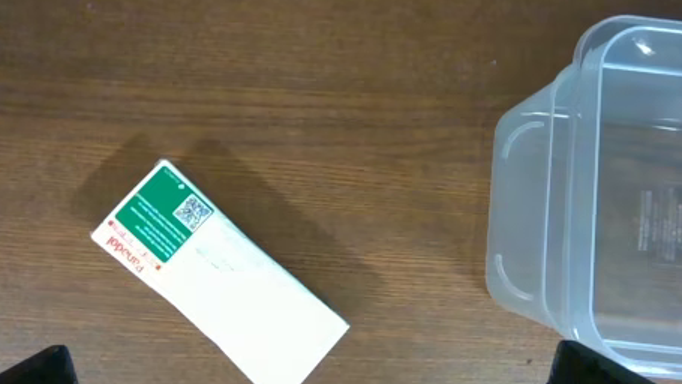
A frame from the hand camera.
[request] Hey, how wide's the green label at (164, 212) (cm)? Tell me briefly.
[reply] 3.2 centimeters wide.
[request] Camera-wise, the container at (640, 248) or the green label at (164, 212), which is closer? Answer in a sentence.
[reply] The green label is closer.
